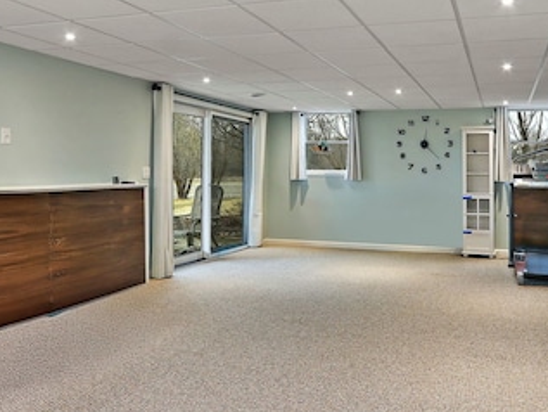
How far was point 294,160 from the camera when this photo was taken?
860cm

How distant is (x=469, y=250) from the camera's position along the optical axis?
7.38 metres

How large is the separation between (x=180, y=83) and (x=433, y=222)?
4397mm

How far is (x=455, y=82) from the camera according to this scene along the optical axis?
17.3ft

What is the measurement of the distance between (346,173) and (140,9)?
17.8 feet

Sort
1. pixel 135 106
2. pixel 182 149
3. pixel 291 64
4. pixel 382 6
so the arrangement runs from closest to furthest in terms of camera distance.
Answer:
pixel 382 6, pixel 291 64, pixel 135 106, pixel 182 149

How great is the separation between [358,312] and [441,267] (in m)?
2.52

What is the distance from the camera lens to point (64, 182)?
5223 mm

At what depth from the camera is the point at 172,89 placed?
6206 millimetres

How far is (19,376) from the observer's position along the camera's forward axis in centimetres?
357

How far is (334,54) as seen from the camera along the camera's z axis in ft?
14.1

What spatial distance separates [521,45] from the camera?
3.66m

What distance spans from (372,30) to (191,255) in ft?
15.7

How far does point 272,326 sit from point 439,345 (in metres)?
1.41

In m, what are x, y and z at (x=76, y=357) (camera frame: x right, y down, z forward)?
(-1.31, 1.02, 3.85)

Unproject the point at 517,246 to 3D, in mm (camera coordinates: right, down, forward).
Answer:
(3452, 585, 6525)

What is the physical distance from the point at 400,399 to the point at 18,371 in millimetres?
2469

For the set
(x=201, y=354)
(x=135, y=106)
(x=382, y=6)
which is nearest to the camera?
(x=382, y=6)

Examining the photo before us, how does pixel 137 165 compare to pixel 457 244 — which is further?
pixel 457 244

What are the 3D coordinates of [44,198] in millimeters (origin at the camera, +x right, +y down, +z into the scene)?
(-1962, -100, 4820)

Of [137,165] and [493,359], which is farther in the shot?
[137,165]

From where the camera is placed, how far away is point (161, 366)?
141 inches

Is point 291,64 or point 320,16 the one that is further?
point 291,64
